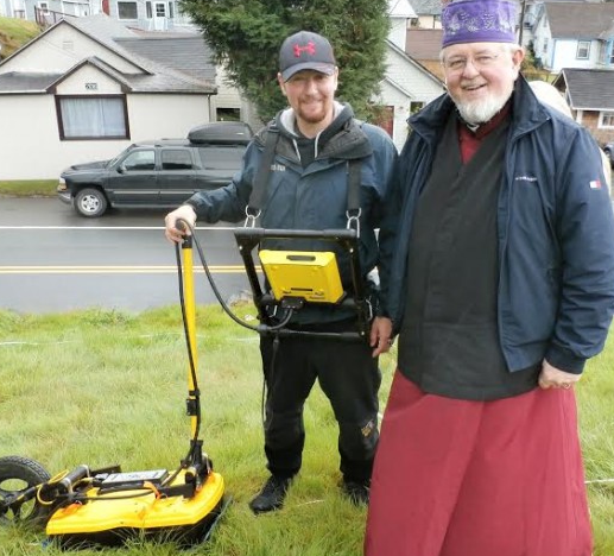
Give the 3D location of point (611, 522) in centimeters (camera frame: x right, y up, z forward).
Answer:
(129, -103, 275)

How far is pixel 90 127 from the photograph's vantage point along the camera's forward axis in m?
18.1

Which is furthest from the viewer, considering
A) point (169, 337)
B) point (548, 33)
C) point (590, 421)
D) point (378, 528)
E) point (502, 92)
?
point (548, 33)

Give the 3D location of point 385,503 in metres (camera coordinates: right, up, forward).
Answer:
(0.28, -0.81, 2.35)

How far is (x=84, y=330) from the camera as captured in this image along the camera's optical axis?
6896mm

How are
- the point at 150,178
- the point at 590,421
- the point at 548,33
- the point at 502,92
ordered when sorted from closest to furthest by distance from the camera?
the point at 502,92
the point at 590,421
the point at 150,178
the point at 548,33

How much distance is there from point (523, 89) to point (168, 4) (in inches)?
1966

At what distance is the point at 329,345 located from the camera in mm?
2650

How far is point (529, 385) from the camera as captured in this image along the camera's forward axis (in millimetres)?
2148

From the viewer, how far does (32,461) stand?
278 cm

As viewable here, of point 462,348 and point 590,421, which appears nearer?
point 462,348

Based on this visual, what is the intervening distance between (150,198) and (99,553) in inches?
488

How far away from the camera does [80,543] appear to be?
2528mm

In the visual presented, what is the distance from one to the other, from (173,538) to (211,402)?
1.65m

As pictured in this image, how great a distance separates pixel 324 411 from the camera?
3.91m

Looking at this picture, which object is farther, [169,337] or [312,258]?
[169,337]

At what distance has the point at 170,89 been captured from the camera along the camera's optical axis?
17697 mm

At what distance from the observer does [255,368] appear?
197 inches

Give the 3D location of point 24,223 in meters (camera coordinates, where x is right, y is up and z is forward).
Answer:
(-6.13, 1.17, 14.08)

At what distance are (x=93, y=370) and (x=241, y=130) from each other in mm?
10711

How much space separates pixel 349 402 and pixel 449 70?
1395 mm

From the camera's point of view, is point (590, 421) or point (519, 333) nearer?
point (519, 333)

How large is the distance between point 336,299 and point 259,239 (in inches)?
15.0
